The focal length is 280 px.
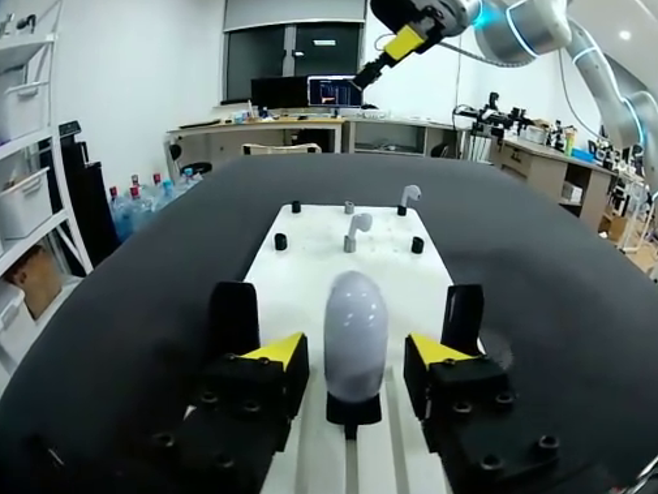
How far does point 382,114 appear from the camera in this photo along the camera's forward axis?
2.160 m

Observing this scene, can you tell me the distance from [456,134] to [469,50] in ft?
3.399

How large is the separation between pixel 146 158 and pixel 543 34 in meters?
2.579

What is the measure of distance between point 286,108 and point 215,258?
2475 millimetres

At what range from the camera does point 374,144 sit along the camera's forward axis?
2531 mm

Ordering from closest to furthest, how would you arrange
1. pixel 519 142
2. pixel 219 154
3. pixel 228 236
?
pixel 228 236 < pixel 519 142 < pixel 219 154

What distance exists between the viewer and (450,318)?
0.126 m

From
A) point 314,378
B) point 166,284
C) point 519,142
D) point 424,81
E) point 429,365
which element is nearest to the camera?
point 429,365

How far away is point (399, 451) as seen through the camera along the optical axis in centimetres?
9.1

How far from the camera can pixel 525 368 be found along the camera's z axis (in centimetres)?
12.4

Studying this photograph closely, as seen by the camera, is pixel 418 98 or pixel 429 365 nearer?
pixel 429 365

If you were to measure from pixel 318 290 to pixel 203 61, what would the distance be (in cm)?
325.6

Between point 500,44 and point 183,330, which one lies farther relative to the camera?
point 500,44

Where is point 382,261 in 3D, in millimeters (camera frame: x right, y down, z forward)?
(44, 12, 224)

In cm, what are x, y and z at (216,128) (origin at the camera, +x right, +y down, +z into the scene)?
(-96.9, -97.9, 203.1)

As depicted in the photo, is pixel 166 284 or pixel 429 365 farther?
pixel 166 284

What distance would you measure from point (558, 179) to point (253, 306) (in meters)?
2.052

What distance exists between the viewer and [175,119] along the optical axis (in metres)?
2.178

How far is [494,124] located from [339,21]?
1866 mm

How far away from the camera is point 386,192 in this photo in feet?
1.280

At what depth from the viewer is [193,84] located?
2.305 metres

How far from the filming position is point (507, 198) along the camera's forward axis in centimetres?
38.8

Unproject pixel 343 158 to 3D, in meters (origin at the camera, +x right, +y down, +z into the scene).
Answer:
(0.030, -0.200, 0.597)
